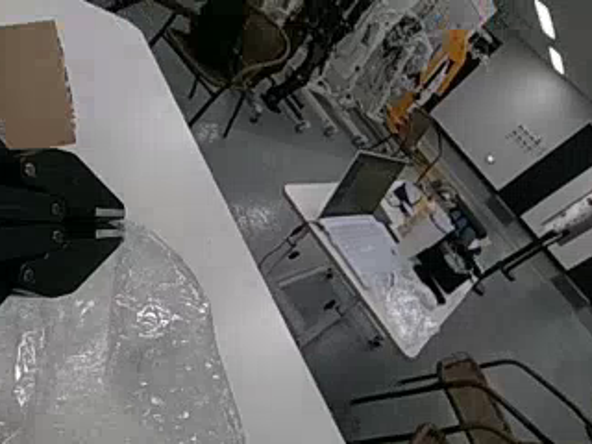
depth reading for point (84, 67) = 0.7 metres
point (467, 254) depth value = 1.5 metres
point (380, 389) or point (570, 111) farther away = point (570, 111)
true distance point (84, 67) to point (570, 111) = 9.5 metres
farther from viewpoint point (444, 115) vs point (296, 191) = point (444, 115)
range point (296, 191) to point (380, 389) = 1.4 metres
